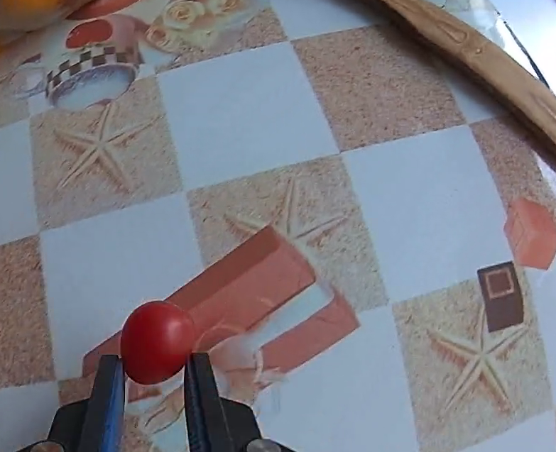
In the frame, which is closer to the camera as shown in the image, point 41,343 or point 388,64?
point 41,343

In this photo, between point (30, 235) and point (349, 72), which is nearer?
point (30, 235)

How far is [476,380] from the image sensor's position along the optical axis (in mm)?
151

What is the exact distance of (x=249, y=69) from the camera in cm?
19.2

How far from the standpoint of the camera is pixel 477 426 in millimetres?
146

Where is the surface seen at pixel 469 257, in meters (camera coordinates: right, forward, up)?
(0.080, 0.166, -0.011)

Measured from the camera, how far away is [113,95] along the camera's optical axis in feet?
0.612

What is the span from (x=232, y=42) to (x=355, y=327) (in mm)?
139

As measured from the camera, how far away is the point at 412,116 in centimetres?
18.6

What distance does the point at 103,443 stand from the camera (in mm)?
68

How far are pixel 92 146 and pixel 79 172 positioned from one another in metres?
0.013

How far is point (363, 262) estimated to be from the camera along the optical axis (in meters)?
0.165

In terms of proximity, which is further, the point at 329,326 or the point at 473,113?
the point at 473,113

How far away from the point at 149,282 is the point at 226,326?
3.4cm

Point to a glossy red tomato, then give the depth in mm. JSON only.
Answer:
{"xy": [157, 352], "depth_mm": 107}

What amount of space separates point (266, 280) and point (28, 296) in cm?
9.7

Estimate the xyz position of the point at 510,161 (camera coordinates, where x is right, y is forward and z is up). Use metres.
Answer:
(0.109, 0.179, 0.030)

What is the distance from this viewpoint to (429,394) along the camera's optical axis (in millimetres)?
150
